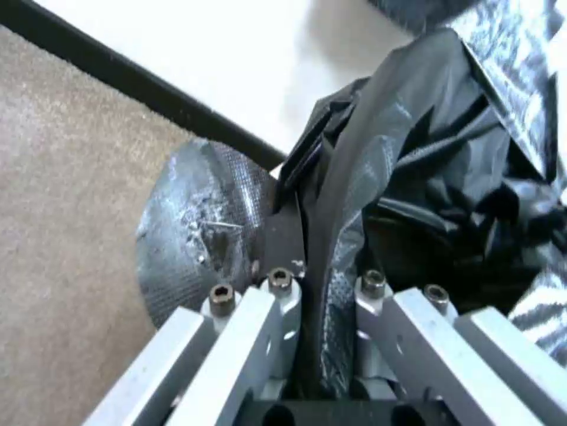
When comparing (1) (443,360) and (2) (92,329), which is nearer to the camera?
(1) (443,360)

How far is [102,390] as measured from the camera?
0.337 m

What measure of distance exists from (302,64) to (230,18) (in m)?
0.131

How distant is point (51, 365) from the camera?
320mm

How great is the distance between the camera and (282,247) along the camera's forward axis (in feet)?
0.408

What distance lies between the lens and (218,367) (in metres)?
0.068

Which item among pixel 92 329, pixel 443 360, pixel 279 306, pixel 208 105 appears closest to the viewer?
pixel 443 360

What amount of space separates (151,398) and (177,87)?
20.89 inches

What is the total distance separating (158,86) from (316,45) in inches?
11.19

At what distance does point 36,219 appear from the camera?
36.5 centimetres

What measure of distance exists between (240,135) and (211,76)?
107 millimetres

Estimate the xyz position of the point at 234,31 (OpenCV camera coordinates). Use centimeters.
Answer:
(-7.9, -22.4, 46.6)

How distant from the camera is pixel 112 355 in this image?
0.355 m

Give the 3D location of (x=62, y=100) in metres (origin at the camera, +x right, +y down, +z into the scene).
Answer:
(-0.345, -0.136, 0.448)

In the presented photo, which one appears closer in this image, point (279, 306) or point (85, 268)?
point (279, 306)

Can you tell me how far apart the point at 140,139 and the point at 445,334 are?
0.528 meters

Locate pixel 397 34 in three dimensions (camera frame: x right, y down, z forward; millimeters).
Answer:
(186, -221, 465)

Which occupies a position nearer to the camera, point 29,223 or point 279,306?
point 279,306

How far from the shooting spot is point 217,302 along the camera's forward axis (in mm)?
92

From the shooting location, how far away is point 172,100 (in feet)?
1.740

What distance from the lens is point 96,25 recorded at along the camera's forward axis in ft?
1.496

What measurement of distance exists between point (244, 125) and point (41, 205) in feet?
1.111

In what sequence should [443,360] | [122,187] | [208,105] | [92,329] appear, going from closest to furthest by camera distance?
1. [443,360]
2. [92,329]
3. [122,187]
4. [208,105]
